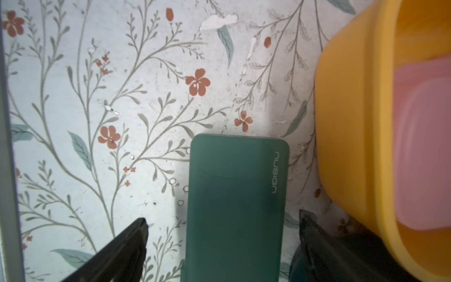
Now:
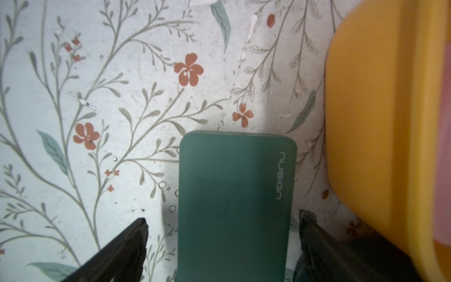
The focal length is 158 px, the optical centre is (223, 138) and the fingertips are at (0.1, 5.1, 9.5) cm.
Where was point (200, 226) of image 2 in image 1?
[206, 216]
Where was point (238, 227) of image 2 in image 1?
[239, 218]
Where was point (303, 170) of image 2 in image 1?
[297, 170]
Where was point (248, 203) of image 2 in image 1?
[248, 196]
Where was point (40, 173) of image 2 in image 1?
[68, 169]
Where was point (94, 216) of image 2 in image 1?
[112, 208]
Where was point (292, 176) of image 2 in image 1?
[285, 174]
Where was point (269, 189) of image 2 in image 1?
[266, 184]
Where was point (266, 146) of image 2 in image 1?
[262, 147]
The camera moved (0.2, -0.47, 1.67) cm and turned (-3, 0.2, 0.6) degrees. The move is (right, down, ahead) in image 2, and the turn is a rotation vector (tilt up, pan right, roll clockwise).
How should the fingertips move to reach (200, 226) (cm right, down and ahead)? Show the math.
Same point in image 1: (206, 216)
Lens distortion: small
With the camera's turn undone = (206, 216) rotated by (3, -0.2, -0.6) degrees = (207, 206)
Shift in y = 206 - 226 = -20 px
Pixels from centre = 206 - 138 = 68 px
Depth = (focal length · move down - pixels from centre · move ahead) / shift = (158 · (-0.47) - 68 · 1.67) / (-20) = (-74.26 - 113.56) / (-20) = -187.82 / (-20) = 9.4 cm
Right of the camera ≈ -1.4 cm
Down from the camera ≈ 4.9 cm
From the fingertips = (right, down, depth) - fingertips = (-1.4, 4.9, 9.4) - (0.1, 5.1, 9.5) = (-1.5, -0.2, -0.1) cm
Between the fingers? yes
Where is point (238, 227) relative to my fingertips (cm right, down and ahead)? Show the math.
Same point in image 1: (239, 218)
Lens distortion: small
With the camera's turn undone = (239, 218) rotated by (3, -0.2, -0.6) degrees = (239, 208)
Shift in y = 208 - 227 = -19 px
Pixels from centre = 208 - 138 = 70 px
Depth = (focal length · move down - pixels from centre · move ahead) / shift = (158 · (-0.47) - 70 · 1.67) / (-19) = (-74.26 - 116.9) / (-19) = -191.16 / (-19) = 10.1 cm
Right of the camera ≈ 1.0 cm
Down from the camera ≈ 5.4 cm
From the fingertips = (right, down, depth) - fingertips = (1.0, 5.4, 10.1) - (0.1, 5.1, 9.5) = (0.9, 0.3, 0.6) cm
Between the fingers? yes
